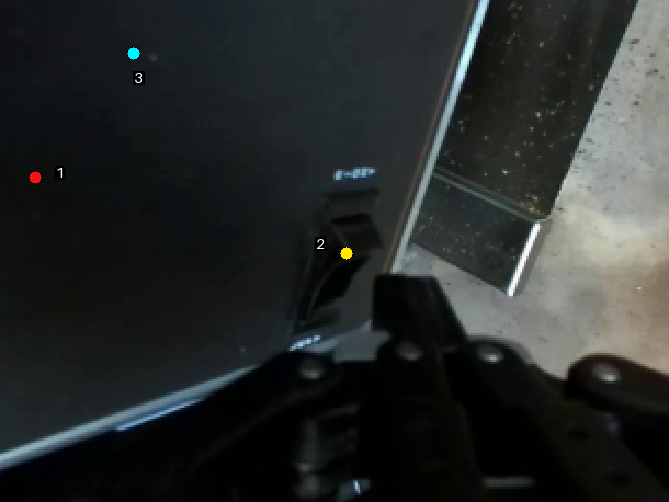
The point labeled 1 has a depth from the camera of 11.5cm.
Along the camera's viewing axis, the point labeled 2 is 18.2cm out.
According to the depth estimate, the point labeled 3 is 11.8cm from the camera.
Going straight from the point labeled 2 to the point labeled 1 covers 8.7cm.
